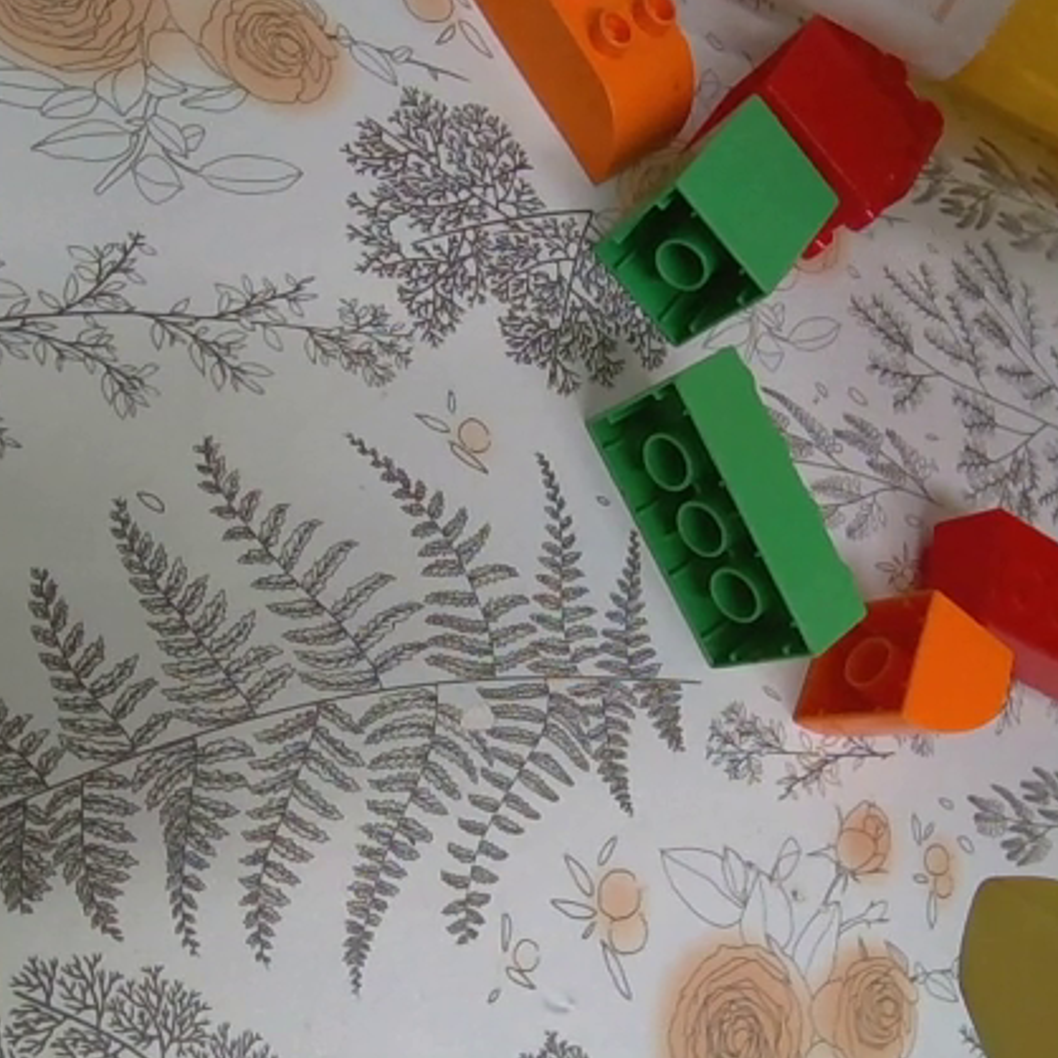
Suppose the green lego at (697, 459) leans over sideways onto the orange lego at (917, 666). Which side of the green lego at (697, 459) should be propped, right or left, camera's view?

right

In the camera image, the green lego at (697, 459) is absent from which side of the orange lego at (917, 666): left or right?

right

